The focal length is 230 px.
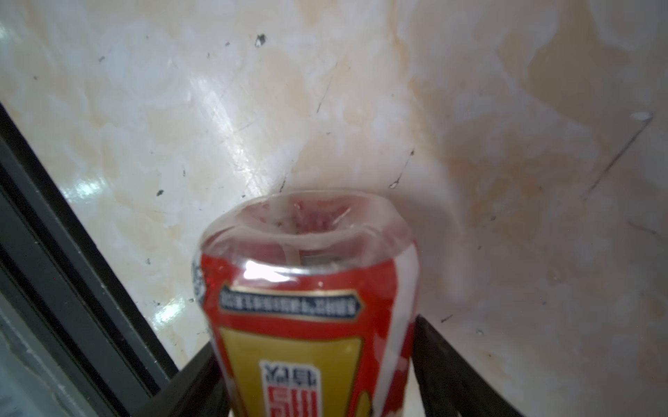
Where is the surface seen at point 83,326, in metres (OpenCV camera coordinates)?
(-0.131, 0.066, 0.128)

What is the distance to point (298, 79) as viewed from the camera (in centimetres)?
9.3

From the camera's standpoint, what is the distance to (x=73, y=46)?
0.318 ft

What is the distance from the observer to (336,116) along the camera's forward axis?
0.310 feet

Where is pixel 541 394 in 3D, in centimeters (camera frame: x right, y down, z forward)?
(10.7, 9.1, 11.6)

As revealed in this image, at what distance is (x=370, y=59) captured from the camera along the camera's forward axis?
0.089m

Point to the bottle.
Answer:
(307, 325)

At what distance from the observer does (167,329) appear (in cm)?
12.6

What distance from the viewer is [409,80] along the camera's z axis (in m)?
0.089

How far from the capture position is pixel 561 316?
0.346ft

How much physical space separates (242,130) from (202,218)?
0.143 feet

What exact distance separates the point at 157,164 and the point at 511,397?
0.201 m

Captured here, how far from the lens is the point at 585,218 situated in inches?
3.75

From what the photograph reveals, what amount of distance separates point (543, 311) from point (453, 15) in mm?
123

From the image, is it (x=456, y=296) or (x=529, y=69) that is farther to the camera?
(x=456, y=296)

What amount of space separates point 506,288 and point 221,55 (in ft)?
0.502
